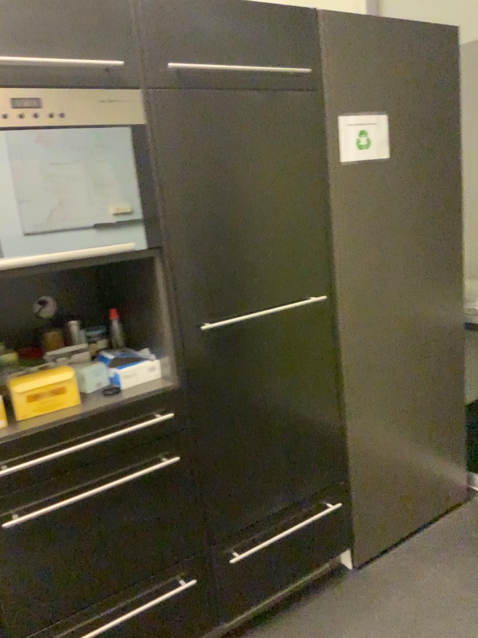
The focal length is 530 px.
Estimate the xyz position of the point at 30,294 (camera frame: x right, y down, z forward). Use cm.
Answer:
(-68, -6, 175)

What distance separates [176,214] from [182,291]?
0.21m

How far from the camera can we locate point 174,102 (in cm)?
135

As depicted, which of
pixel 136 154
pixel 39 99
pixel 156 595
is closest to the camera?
pixel 39 99

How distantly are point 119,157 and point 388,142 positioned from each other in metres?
0.95

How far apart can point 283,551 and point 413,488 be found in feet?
2.12

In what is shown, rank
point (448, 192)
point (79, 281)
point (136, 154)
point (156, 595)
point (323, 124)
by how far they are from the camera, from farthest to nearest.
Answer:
point (448, 192)
point (79, 281)
point (323, 124)
point (156, 595)
point (136, 154)

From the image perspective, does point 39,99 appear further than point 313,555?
No

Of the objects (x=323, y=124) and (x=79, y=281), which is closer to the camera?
(x=323, y=124)

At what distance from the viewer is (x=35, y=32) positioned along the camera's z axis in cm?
115

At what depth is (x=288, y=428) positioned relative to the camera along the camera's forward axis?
5.57ft

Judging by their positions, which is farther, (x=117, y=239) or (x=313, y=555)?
(x=313, y=555)

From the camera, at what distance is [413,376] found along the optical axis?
203 centimetres

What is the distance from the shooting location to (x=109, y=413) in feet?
4.44

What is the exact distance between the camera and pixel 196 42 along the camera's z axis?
53.0 inches

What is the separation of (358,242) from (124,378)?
0.88 meters

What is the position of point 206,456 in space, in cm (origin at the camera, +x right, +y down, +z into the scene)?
(-9, 41, 154)

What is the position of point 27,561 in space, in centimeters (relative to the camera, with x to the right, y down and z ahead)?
(-51, 60, 129)

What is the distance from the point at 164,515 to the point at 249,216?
0.87 m

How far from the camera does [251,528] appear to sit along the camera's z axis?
1.66 metres

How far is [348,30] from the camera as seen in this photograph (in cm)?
163

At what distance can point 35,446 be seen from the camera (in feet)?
4.18

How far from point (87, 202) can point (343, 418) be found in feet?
3.65
